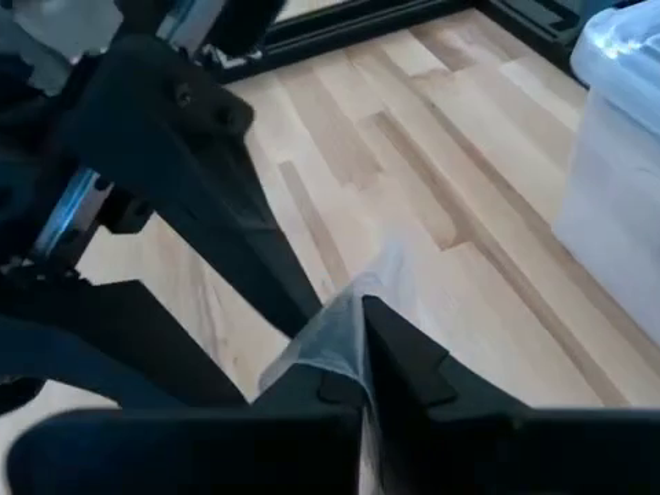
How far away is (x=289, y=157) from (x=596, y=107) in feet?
0.868

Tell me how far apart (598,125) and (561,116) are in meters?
0.189

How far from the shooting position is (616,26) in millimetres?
231

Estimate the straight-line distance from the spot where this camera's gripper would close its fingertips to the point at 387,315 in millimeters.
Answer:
19

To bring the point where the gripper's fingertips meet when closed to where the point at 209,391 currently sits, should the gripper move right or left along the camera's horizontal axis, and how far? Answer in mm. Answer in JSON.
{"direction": "left", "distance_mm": 39}

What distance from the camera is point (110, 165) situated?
101mm

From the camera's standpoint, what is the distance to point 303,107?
0.481 metres

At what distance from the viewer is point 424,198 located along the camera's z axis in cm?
38.5

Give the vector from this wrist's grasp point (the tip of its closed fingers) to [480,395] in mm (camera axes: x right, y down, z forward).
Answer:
(13, 3, -48)

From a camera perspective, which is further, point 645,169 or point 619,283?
point 619,283

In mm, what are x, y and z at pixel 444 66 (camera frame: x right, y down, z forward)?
(127, -201, 495)

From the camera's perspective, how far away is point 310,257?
0.361 metres

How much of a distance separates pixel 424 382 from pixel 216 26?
129 millimetres

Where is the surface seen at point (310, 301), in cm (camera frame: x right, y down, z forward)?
(-0.5, 1.3, 10.8)

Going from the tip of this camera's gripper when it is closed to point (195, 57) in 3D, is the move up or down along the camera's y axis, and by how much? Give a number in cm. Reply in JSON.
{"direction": "up", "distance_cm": 7.3}

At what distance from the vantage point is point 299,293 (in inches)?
4.22

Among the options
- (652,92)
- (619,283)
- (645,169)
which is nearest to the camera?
(652,92)

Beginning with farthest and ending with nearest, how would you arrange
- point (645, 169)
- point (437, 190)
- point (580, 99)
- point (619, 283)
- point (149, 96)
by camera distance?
point (580, 99) → point (437, 190) → point (619, 283) → point (645, 169) → point (149, 96)

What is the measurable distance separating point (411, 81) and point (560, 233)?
0.784 ft

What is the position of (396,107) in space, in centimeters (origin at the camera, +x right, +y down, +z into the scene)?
(6.9, -14.5, 46.3)

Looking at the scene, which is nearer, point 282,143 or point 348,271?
point 348,271

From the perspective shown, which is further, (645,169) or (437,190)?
(437,190)

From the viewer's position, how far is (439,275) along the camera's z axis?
0.338 m

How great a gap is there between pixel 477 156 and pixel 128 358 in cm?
36.7

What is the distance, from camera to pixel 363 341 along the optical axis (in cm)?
8.0

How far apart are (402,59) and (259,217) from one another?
45.9 centimetres

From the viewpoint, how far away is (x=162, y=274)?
0.368 metres
